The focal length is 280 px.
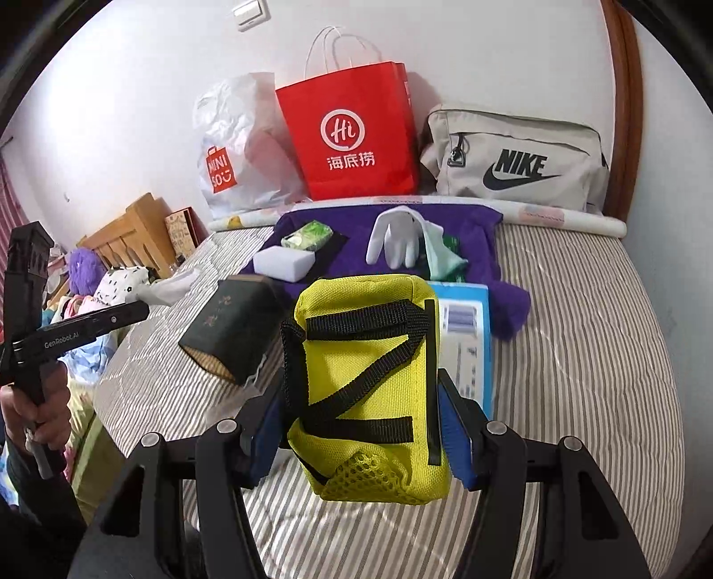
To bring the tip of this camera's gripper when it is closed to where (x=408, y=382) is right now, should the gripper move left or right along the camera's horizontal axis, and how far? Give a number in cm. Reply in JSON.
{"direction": "right", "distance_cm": 1.8}

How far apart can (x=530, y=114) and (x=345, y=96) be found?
1.060 ft

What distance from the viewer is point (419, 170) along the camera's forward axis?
1.598ft

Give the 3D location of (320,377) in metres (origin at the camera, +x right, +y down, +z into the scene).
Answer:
(-0.018, 0.032, 0.115)

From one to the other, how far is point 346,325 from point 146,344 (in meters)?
0.452

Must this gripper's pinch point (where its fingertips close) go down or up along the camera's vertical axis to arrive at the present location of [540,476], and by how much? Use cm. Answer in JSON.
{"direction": "down", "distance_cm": 1.7}

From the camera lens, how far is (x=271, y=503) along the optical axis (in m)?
0.188

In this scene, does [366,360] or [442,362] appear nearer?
[366,360]

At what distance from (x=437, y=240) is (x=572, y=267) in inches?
8.42

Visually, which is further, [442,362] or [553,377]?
[553,377]

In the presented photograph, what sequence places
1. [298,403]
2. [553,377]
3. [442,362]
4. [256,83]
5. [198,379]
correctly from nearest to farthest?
[298,403] < [442,362] < [553,377] < [198,379] < [256,83]

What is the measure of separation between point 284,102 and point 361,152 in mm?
186

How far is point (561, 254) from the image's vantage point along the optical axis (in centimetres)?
32.8

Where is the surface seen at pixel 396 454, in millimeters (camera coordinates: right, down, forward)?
(14, 61, 98)

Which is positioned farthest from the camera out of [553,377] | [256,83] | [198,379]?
[256,83]

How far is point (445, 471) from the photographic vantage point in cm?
9.2

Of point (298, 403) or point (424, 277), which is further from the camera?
point (424, 277)

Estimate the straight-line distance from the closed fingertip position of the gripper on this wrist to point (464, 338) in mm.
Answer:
110

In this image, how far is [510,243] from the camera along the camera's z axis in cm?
36.7

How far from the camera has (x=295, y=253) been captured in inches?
14.66

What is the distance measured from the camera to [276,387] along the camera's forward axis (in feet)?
0.320

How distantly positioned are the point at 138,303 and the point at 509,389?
348 millimetres

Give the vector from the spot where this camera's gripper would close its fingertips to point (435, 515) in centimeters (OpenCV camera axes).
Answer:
(5.6, 13.1, 3.3)

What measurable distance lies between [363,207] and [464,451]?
42.5 centimetres

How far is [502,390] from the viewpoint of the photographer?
0.225 meters

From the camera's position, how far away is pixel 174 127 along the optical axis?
1.873 ft

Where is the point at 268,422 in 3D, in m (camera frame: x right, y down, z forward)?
(-0.031, 0.040, 0.081)
